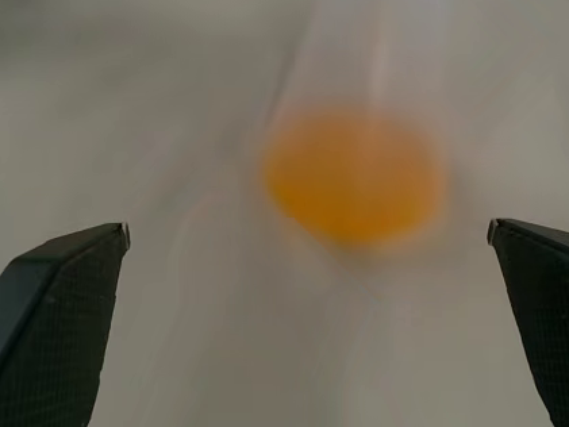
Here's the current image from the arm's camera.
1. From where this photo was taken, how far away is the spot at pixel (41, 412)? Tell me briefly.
About 0.06 m.
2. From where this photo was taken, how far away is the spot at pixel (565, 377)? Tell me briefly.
About 0.08 m.
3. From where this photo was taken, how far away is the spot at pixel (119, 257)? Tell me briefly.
About 0.10 m.
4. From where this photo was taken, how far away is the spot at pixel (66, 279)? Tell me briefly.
About 0.07 m.
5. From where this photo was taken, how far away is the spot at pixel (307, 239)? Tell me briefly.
About 0.24 m.
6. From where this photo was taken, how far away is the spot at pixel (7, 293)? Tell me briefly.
About 0.07 m.
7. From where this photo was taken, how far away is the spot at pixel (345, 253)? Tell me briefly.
Estimated at 0.24 m.
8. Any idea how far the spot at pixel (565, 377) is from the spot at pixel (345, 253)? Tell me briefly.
Approximately 0.16 m.
